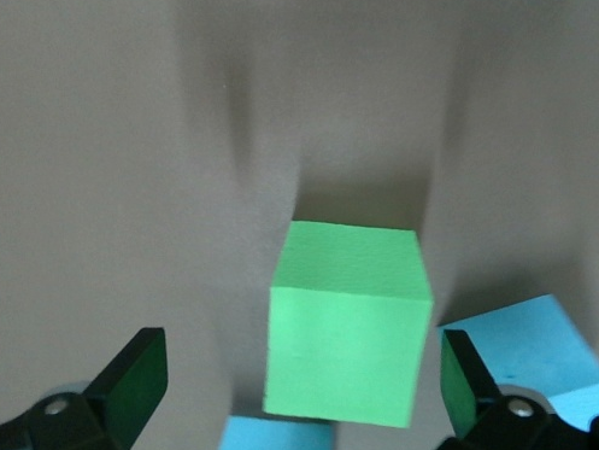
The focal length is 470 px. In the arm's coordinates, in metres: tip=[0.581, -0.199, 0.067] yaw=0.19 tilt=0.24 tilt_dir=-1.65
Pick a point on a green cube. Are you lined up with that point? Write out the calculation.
Green cube: at (347, 335)
Going straight down, the gripper lands at: (307, 332)
Gap right in the picture ≈ 0.015 m
Gap up in the picture ≈ -0.001 m
Picture right, in the arm's axes = (cos(yaw), sin(yaw)) = (cos(0.19), sin(0.19)) = (0.982, 0.189)
Picture up, in the arm's axes = (-sin(yaw), cos(yaw)) = (-0.189, 0.982)
Move = gap right * picture right + gap up * picture up = 0.015 * (0.982, 0.189) + (-0.001) * (-0.189, 0.982) = (0.015, 0.002) m
New position = tip + move = (0.581, -0.199) + (0.015, 0.002) = (0.596, -0.197) m
Distance to move = sqrt(0.015^2 + 0.002^2) = 0.015 m
Lined up (within 0.02 m)? 0.015 < 0.02, so yes
